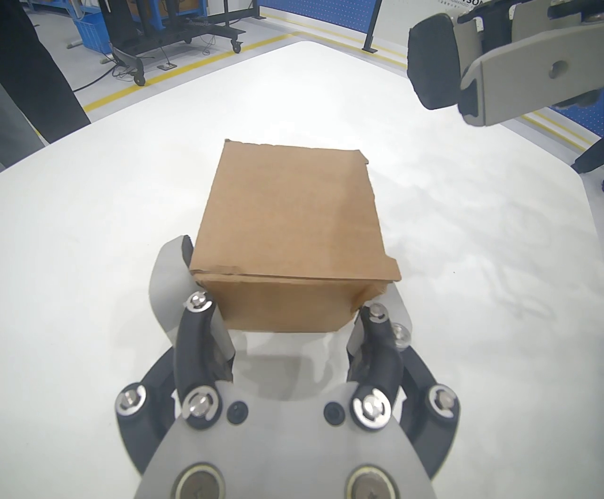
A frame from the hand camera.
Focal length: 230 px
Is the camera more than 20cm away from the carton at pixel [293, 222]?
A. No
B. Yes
A
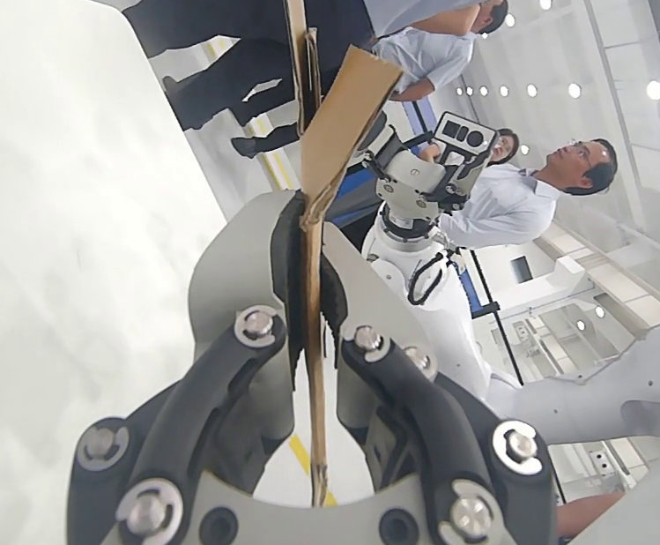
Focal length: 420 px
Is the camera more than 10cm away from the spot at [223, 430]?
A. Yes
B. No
B
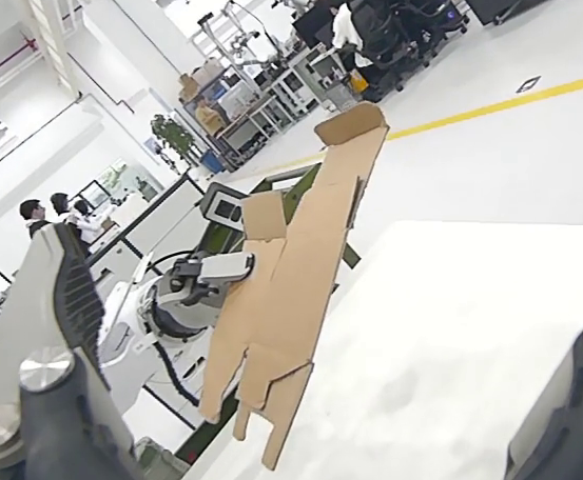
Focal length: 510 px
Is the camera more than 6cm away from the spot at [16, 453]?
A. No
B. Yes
B
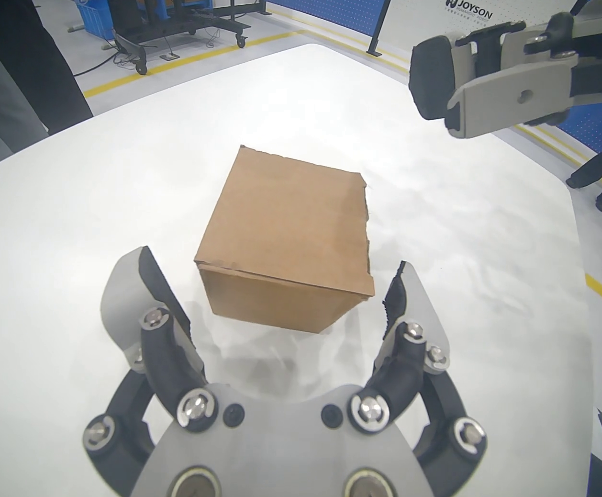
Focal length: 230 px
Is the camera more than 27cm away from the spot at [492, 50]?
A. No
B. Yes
A
